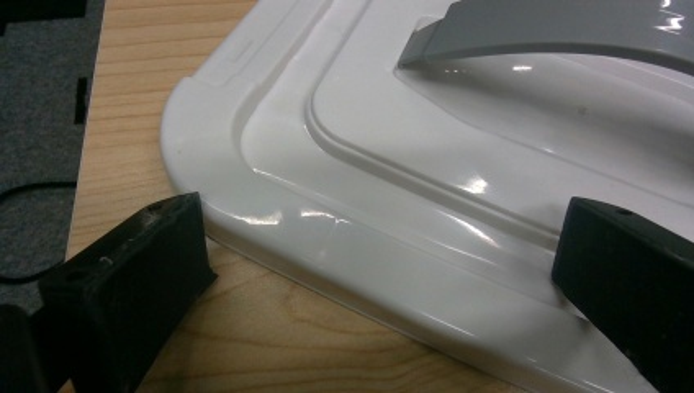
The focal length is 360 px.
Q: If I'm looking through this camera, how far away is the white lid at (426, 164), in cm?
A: 11.1
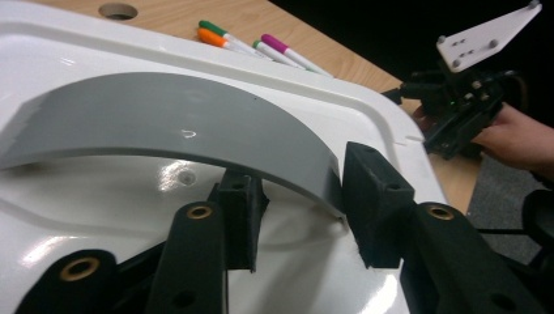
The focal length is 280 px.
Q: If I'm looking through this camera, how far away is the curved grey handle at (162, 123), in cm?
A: 7.7
